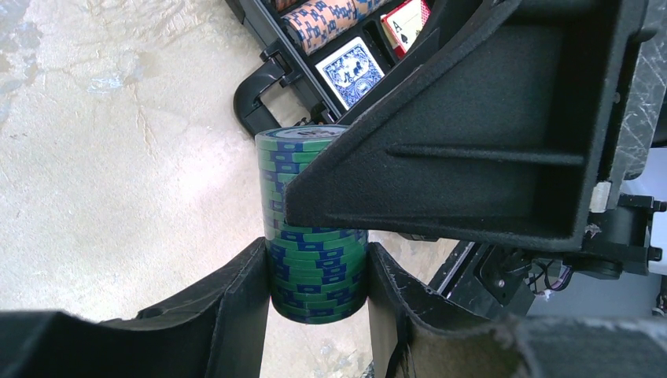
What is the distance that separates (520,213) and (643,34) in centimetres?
5.2

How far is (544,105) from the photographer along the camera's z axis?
0.300 ft

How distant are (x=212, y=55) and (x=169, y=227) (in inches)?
6.15

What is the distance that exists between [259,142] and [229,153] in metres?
0.208

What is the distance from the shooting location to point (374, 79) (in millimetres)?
347

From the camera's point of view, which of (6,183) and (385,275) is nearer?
(385,275)

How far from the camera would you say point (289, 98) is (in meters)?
0.332

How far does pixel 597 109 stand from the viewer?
8.0 centimetres

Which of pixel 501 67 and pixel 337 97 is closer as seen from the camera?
pixel 501 67

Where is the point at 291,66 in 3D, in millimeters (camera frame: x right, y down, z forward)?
(-39, -105, 289)

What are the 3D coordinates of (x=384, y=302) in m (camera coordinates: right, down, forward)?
(0.013, 0.031, 0.095)

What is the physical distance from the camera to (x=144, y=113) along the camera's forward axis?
0.277 m

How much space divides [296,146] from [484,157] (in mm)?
54

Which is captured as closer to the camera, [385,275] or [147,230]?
[385,275]

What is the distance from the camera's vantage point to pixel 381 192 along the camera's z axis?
99mm

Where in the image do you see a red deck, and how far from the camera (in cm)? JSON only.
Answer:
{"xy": [405, 16], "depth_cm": 36.8}

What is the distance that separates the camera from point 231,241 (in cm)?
30.2

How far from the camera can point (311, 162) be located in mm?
101
